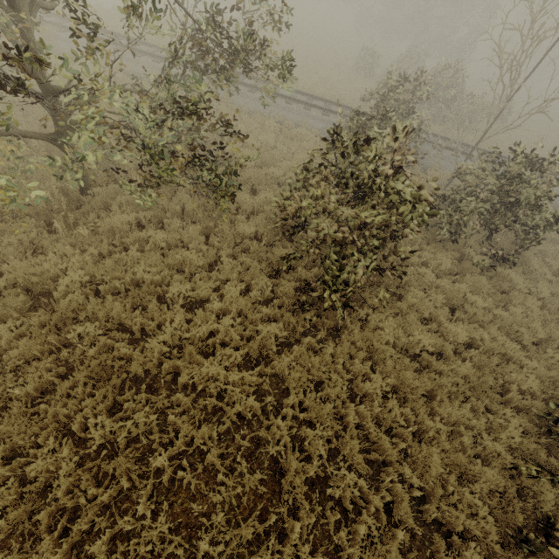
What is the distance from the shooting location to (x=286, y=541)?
3.94 meters

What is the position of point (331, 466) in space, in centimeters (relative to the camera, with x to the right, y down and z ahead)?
(88, 316, 471)

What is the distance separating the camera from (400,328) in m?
6.65

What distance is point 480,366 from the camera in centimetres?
658

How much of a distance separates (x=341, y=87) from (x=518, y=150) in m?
15.9

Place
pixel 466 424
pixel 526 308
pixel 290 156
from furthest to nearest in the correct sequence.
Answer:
pixel 290 156
pixel 526 308
pixel 466 424

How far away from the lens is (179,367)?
513 cm

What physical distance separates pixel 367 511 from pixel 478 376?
13.1ft

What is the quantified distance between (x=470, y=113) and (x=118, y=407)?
2488cm

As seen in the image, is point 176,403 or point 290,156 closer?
point 176,403

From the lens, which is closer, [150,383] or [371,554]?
[371,554]

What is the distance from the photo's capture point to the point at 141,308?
594 cm

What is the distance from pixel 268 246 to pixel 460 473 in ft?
20.5

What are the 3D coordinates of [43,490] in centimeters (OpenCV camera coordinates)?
(-326, 291, 385)

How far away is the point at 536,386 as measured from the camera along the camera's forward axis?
246 inches

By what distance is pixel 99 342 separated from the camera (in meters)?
5.20

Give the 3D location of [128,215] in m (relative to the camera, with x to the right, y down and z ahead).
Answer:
(-3.91, -1.67, 7.25)

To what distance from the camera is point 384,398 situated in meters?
5.68

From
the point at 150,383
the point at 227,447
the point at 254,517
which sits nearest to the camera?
the point at 254,517

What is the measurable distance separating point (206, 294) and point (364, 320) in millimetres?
3922

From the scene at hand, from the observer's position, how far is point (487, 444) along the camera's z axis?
5.05 m

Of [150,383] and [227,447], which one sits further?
[150,383]
